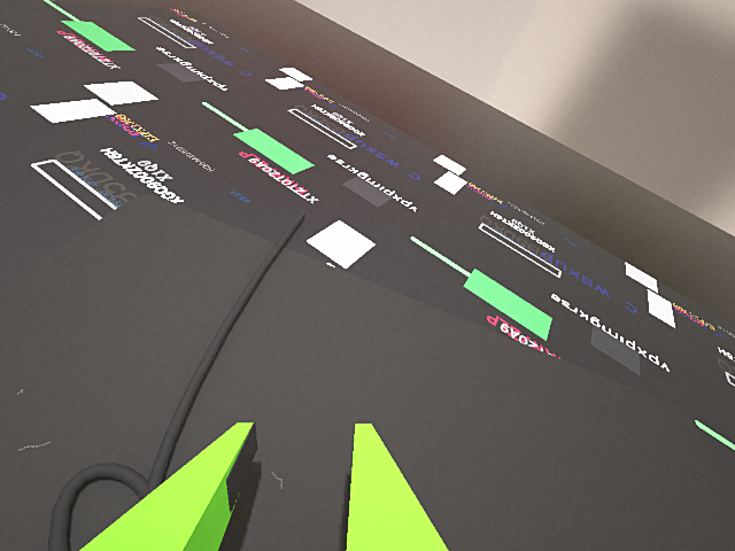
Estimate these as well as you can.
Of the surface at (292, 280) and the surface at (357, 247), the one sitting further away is the surface at (357, 247).
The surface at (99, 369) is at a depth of 0.17 m.
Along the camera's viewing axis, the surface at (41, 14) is 0.41 m out.
